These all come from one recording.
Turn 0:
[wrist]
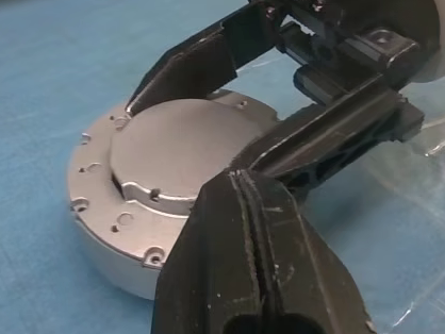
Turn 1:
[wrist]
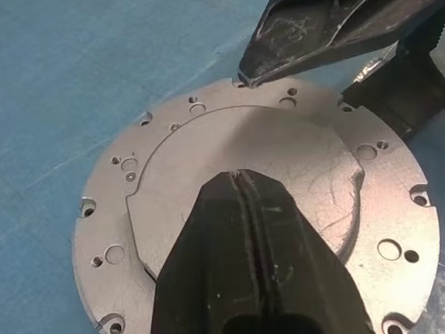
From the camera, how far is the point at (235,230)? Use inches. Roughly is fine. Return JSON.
{"estimate_in": 3}
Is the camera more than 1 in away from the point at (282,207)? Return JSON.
{"estimate": true}
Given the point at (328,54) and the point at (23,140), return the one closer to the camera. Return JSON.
{"estimate": "point at (328,54)"}
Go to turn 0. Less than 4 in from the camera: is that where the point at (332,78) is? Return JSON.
{"estimate": false}
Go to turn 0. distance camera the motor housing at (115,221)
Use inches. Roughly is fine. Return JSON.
{"estimate_in": 6}
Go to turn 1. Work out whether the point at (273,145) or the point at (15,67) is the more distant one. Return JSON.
{"estimate": "point at (15,67)"}
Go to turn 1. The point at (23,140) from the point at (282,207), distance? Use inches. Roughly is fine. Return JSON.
{"estimate_in": 6}
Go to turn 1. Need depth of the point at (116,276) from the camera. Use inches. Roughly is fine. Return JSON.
{"estimate_in": 4}
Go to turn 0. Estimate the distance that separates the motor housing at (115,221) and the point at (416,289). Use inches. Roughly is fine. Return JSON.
{"estimate_in": 5}
